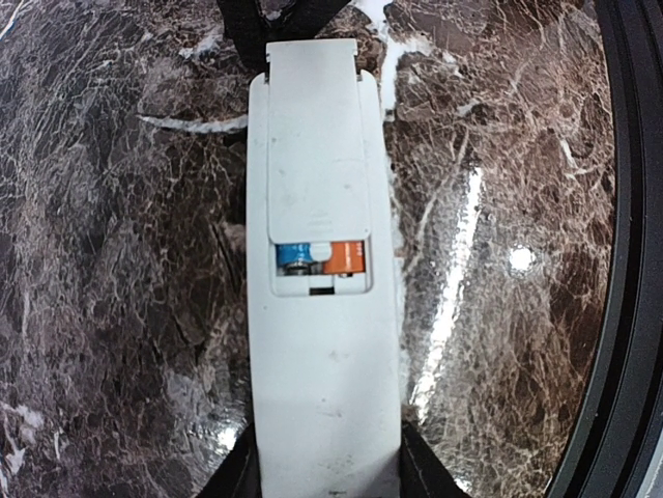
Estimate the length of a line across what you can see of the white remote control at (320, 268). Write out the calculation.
True span ≈ 3.4 cm
Edges: (246, 271), (393, 267)
Span in the image = √((393 − 246)² + (271 − 267)²) = 147 px
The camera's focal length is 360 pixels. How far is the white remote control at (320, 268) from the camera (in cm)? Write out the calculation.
Depth = focal length × true span ÷ span in the image = 360 × 3.4 ÷ 147 = 8.3 cm
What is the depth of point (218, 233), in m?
0.10
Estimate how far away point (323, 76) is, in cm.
8.8
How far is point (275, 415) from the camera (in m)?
0.08
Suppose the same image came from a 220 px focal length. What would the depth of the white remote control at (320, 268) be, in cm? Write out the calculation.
Depth = focal length × true span ÷ span in the image = 220 × 3.4 ÷ 147 = 5.1 cm
